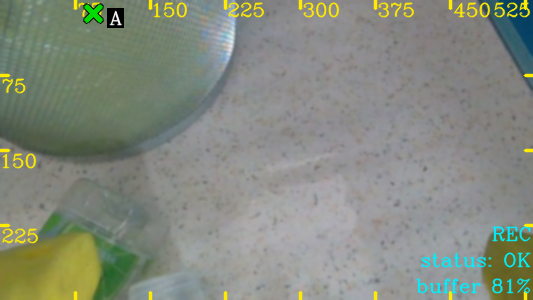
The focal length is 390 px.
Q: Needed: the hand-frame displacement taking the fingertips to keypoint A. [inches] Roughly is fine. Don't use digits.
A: Three inches left, then one inch up, then three inches forward.
